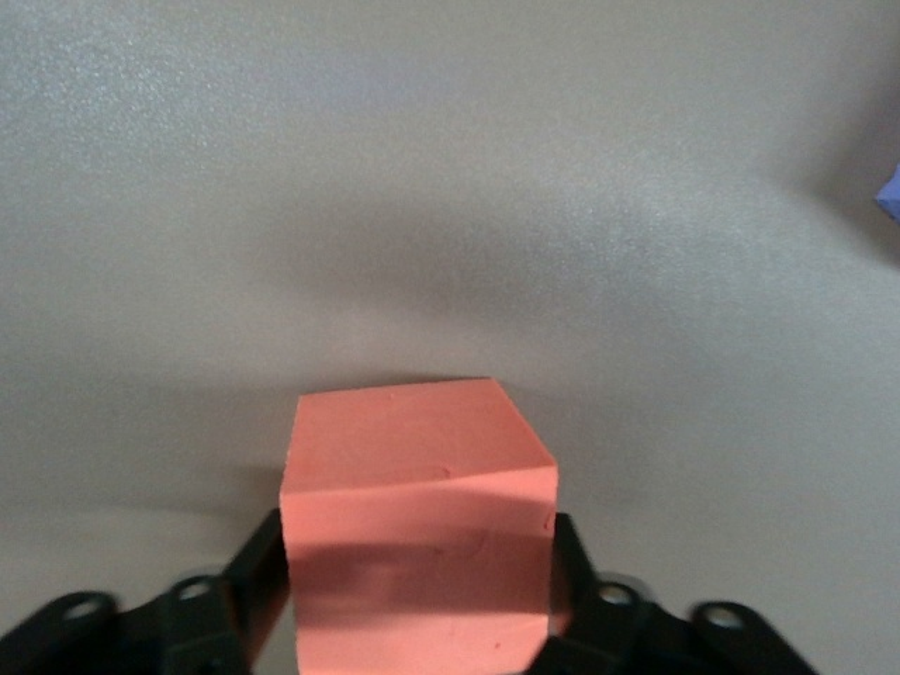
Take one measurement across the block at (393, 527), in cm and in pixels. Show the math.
True span ≈ 6.2 cm
Edge pixels: (283, 527), (553, 527)
Apparent span = 553 - 283 = 270 px
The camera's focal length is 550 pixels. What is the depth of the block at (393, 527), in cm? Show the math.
Depth = focal length × true span / apparent span = 550 × 6.2 / 270 = 12.6 cm
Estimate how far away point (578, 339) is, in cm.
18.3
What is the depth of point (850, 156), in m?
0.183
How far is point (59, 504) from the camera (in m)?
0.166
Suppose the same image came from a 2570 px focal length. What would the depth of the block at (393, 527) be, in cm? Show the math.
Depth = focal length × true span / apparent span = 2570 × 6.2 / 270 = 59.0 cm
